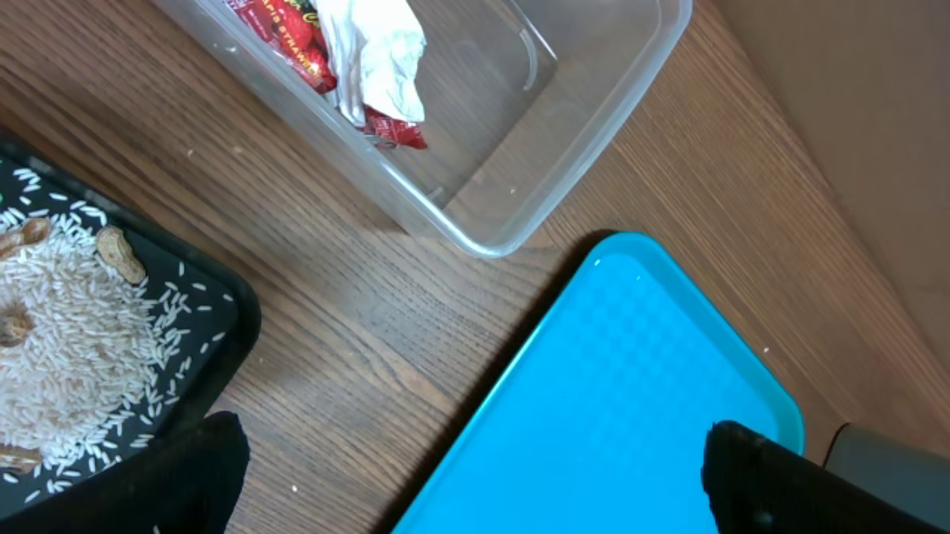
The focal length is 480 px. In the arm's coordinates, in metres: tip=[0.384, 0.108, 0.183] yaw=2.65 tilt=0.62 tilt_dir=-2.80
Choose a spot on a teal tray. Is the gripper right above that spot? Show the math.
Teal tray: pixel (572, 459)
Going straight down, the gripper lands at: (324, 325)
Offset right in the picture ≈ 0.168 m
Offset up in the picture ≈ -0.102 m
Picture right, in the arm's axes = (cos(yaw), sin(yaw)) = (cos(2.65), sin(2.65)) = (-0.882, 0.472)
Picture up, in the arm's axes = (-sin(yaw), cos(yaw)) = (-0.472, -0.882)
Move = offset right × picture right + offset up × picture up = 0.168 × (-0.882, 0.472) + (-0.102) × (-0.472, -0.882) = (-0.100, 0.169) m
Target = tip + move = (0.384, 0.108) + (-0.100, 0.169) = (0.284, 0.277) m
Length of the move = √((-0.100)² + 0.169²) = 0.196 m
Lined up (within 0.02 m)? 0.196 ≥ 0.02, so no
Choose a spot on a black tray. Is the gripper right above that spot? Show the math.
Black tray: pixel (232, 318)
Going straight down, the gripper lands at: (324, 325)
Offset right in the picture ≈ -0.046 m
Offset up in the picture ≈ 0.006 m
Picture right, in the arm's axes = (cos(yaw), sin(yaw)) = (cos(2.65), sin(2.65)) = (-0.882, 0.472)
Picture up, in the arm's axes = (-sin(yaw), cos(yaw)) = (-0.472, -0.882)
Move = offset right × picture right + offset up × picture up = -0.046 × (-0.882, 0.472) + 0.006 × (-0.472, -0.882) = (0.038, -0.027) m
Target = tip + move = (0.384, 0.108) + (0.038, -0.027) = (0.422, 0.081) m
Length of the move = √(0.038² + (-0.027)²) = 0.047 m
Lined up (within 0.02 m)? 0.047 ≥ 0.02, so no
